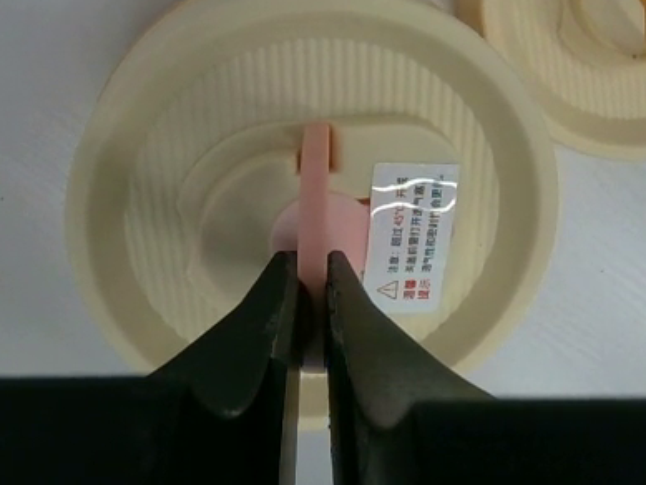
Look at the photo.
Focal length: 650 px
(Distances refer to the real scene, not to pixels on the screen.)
- the point at 264,193 ↔ the point at 550,226 distance: 70 mm.
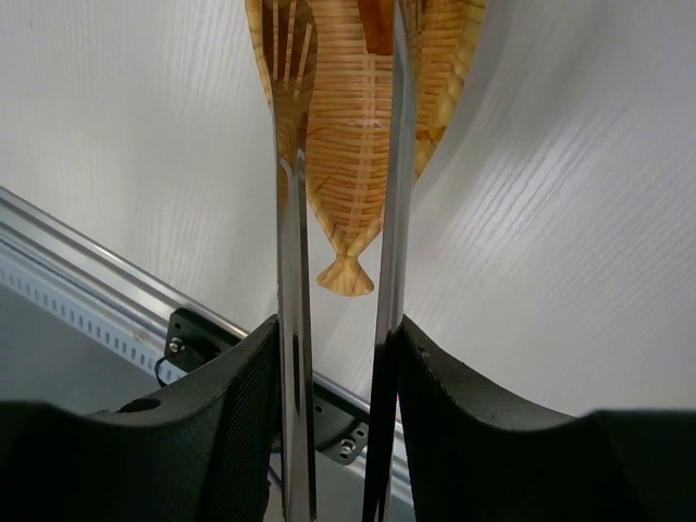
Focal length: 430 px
- the point at 535,373 ↔ the point at 571,179 distance: 130 mm.
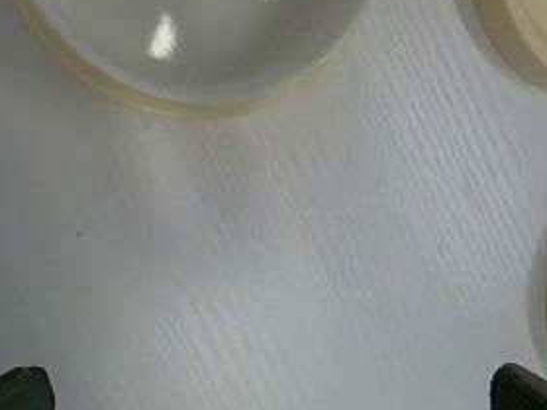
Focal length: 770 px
- the point at 502,256 ↔ the point at 481,320 distance: 28 mm.
